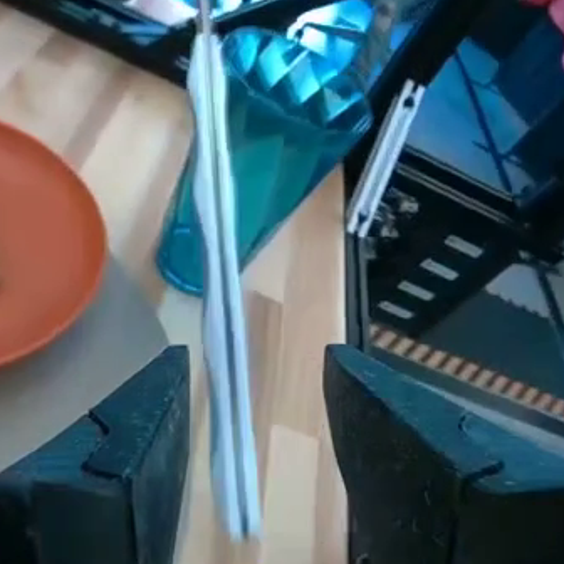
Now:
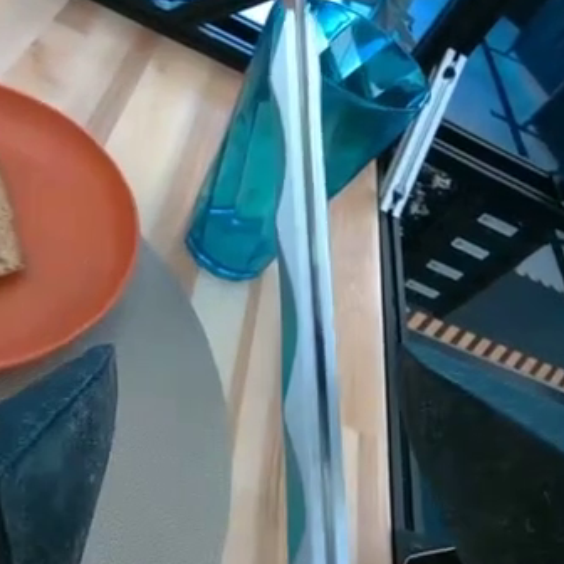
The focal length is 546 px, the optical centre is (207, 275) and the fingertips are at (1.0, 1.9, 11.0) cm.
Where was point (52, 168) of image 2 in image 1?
[26, 190]
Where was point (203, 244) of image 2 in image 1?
[171, 262]
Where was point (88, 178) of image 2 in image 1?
[59, 199]
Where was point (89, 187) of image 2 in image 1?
[60, 207]
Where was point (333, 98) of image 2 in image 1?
[277, 121]
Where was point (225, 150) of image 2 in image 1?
[186, 173]
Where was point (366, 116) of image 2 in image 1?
[312, 138]
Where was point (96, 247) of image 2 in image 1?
[65, 262]
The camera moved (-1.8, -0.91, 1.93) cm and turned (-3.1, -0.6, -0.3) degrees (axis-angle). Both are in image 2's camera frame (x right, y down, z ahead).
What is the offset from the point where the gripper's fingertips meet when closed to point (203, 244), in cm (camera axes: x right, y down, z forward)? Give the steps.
In image 1: (171, 262)
Lens distortion: small
Corrected for the turn = (171, 262) rotated by (3.1, 0.6, 0.3) degrees = (177, 232)
Parallax in x = 177 − 203 = -26 px
Pixels from centre = 177 − 207 = -30 px
Depth = (focal length × move right − pixels from centre × move ahead) ÷ parallax = (546 × (-1.8) − (-30) × 1.93) ÷ (-26) = (-982.8 − (-57.9)) ÷ (-26) = -924.9 ÷ (-26) = 35.6 cm
Right of the camera = (x − centre x) × depth ÷ focal length = (203 − 207) × 35.6 ÷ 546 = -0.3 cm
Down from the camera = (y − centre y) × depth ÷ focal length = (244 − 275) × 35.6 ÷ 546 = -2.0 cm
Offset = (right, down, depth) − fingertips = (-0.3, -2.0, 35.6) − (1.0, 1.9, 11.0) = (-1.3, -3.9, 24.6) cm
Is that point where the fingertips would close? no
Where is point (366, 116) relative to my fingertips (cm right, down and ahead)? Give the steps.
In image 1: (312, 138)
Lens distortion: small
Corrected for the turn = (312, 138) rotated by (3.1, 0.6, 0.3) degrees = (320, 106)
Parallax in x = 320 − 366 = -46 px
Pixels from centre = 320 − 207 = 113 px
Depth = (focal length × move right − pixels from centre × move ahead) ÷ parallax = (546 × (-1.8) − 113 × 1.93) ÷ (-46) = (-982.8 − 218.09) ÷ (-46) = -1200.89 ÷ (-46) = 26.1 cm
Right of the camera = (x − centre x) × depth ÷ focal length = (366 − 207) × 26.1 ÷ 546 = 7.6 cm
Down from the camera = (y − centre y) × depth ÷ focal length = (116 − 275) × 26.1 ÷ 546 = -7.6 cm
Offset = (right, down, depth) − fingertips = (7.6, -7.6, 26.1) − (1.0, 1.9, 11.0) = (6.6, -9.5, 15.1) cm
Is that point where the fingertips would close? no
